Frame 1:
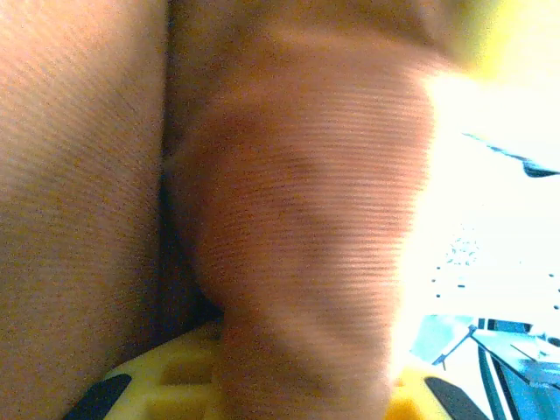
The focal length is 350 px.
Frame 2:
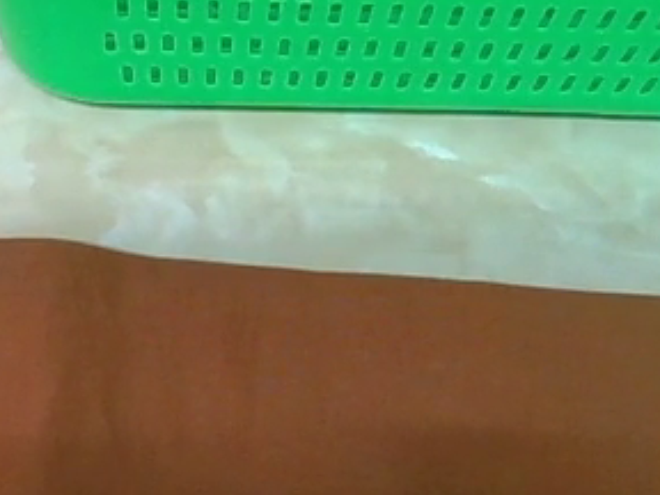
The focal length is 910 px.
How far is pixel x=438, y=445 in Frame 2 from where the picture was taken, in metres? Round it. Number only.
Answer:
0.19
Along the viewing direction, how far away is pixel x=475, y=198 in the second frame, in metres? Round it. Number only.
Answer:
0.25
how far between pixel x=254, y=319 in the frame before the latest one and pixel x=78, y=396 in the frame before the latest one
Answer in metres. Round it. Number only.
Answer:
0.04
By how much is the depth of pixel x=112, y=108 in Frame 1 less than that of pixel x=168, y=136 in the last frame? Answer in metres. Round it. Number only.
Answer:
0.19
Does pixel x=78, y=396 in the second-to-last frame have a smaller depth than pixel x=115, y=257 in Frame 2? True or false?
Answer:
True.
